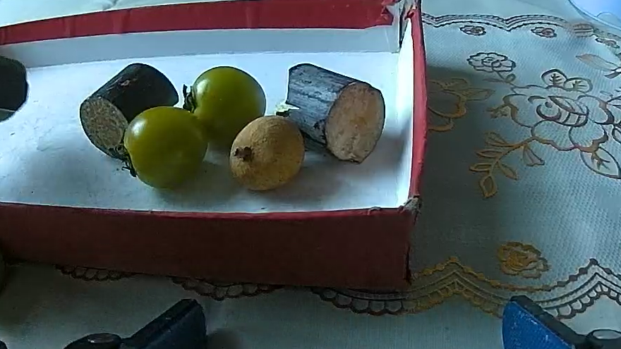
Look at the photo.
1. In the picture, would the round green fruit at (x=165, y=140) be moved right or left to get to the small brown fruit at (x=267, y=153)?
right
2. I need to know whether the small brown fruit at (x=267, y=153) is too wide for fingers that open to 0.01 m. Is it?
yes
